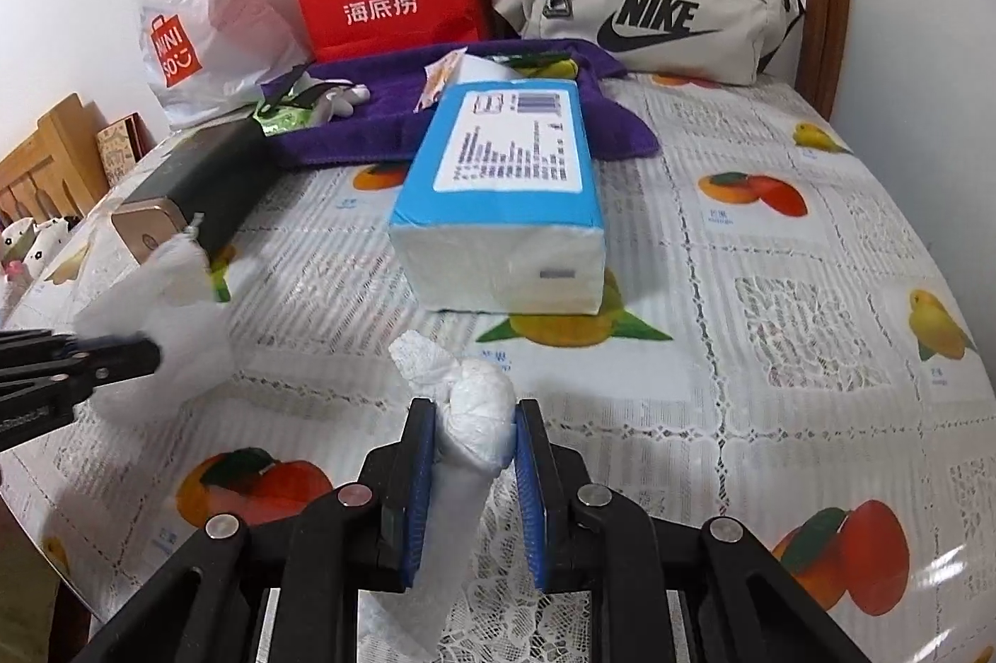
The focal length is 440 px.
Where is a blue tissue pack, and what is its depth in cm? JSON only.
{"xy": [508, 189], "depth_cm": 17.9}
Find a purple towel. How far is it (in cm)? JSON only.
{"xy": [395, 104], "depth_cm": 40.0}
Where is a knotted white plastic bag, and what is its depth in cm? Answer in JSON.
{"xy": [477, 408], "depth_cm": 11.2}
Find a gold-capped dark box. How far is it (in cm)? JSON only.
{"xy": [197, 196], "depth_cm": 24.5}
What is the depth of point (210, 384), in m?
0.19
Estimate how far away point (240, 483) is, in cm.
15.9
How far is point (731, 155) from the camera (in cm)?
28.9
